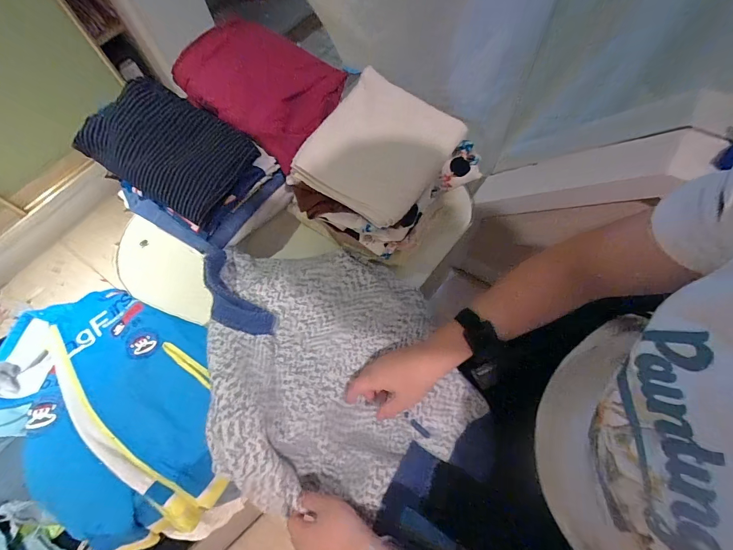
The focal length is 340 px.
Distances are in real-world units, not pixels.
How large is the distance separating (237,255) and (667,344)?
21.37 inches

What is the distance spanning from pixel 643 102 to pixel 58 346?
1161mm

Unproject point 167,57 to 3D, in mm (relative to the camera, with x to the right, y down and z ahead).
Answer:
(-686, -752, 1175)

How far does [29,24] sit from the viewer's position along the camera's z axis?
3.212 feet

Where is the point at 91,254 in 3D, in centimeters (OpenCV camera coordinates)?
(-100.2, -7.5, 123.9)

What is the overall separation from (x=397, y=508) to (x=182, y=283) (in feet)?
1.815

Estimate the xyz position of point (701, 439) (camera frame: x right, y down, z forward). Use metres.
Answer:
(0.212, 0.104, 0.215)

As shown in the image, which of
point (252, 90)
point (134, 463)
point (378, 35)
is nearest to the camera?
point (134, 463)

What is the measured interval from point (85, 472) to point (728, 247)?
29.10 inches

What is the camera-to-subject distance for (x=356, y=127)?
49.6 centimetres

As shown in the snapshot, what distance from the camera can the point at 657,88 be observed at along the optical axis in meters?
0.665

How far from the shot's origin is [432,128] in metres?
0.497

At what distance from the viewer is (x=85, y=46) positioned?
1.062m

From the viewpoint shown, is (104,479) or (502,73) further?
(502,73)

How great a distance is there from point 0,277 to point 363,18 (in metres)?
1.459

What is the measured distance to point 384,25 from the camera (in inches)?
27.91

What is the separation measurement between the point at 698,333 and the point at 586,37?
2.458 ft

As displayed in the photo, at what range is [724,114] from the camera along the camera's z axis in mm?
643

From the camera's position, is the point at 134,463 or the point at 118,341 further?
the point at 118,341

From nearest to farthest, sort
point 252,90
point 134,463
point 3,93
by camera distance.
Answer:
point 134,463 < point 252,90 < point 3,93

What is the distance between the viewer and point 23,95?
3.618 feet

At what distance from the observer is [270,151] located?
0.552 m
